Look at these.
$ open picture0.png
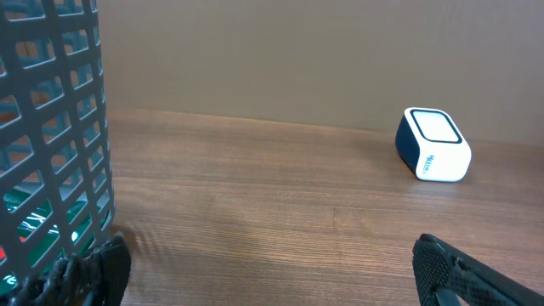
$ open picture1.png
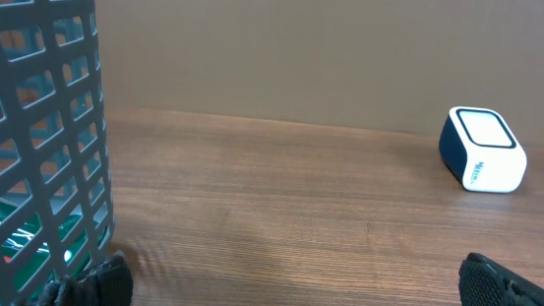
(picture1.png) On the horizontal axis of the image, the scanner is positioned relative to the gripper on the right.
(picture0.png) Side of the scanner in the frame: right.
